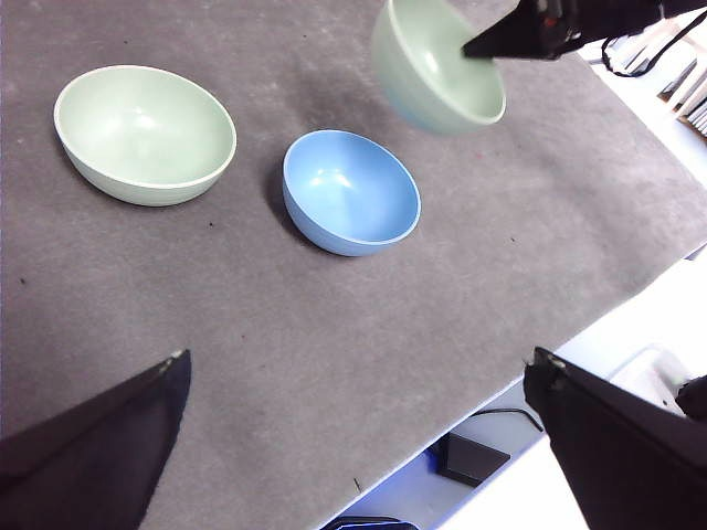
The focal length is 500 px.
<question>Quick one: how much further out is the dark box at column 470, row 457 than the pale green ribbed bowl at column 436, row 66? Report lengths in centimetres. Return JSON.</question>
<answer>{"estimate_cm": 79.7}</answer>
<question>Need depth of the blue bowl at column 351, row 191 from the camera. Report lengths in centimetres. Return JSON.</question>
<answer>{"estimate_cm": 53.3}</answer>
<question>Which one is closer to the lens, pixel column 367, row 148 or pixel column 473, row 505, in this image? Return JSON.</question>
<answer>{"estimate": "pixel column 473, row 505"}</answer>
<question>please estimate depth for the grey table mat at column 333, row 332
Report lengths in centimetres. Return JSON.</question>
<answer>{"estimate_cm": 44.0}</answer>
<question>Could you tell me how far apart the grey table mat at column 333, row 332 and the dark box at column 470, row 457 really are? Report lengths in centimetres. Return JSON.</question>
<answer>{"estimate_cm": 103.2}</answer>
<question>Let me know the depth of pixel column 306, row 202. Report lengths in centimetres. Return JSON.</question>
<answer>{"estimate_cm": 50.2}</answer>
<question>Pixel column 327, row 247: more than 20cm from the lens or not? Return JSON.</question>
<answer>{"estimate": true}</answer>
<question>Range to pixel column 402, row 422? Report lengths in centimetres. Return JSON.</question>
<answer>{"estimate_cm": 42.0}</answer>
